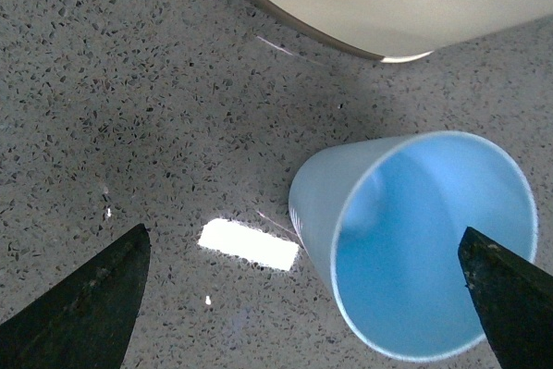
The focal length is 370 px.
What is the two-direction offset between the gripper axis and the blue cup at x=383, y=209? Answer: 5.1 cm to the right, 4.7 cm down
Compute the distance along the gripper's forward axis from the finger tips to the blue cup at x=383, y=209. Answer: 8.0 cm
